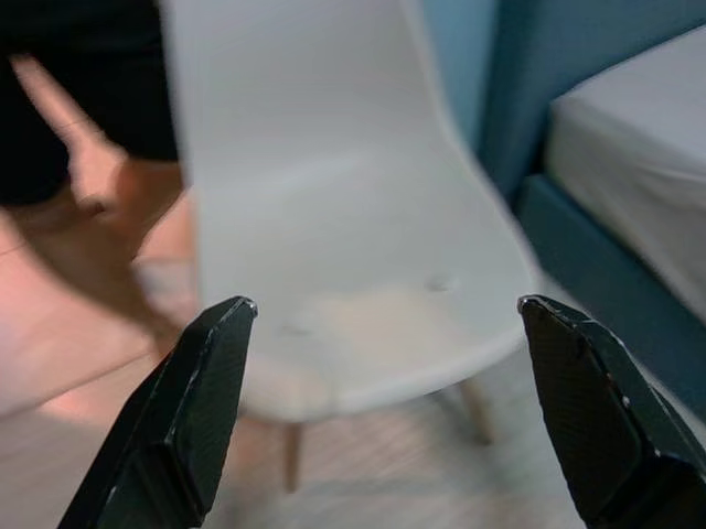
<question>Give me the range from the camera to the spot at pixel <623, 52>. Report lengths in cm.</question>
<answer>approx. 85.4cm</answer>
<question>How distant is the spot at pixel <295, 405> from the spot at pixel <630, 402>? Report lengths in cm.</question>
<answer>approx. 41.8cm</answer>
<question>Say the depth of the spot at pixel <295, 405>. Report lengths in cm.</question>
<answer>approx. 45.4cm</answer>
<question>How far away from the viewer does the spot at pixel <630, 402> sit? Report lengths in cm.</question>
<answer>approx. 6.8cm</answer>
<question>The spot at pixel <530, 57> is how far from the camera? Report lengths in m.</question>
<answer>approx. 0.800m</answer>
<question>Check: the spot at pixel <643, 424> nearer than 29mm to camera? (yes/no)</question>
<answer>no</answer>
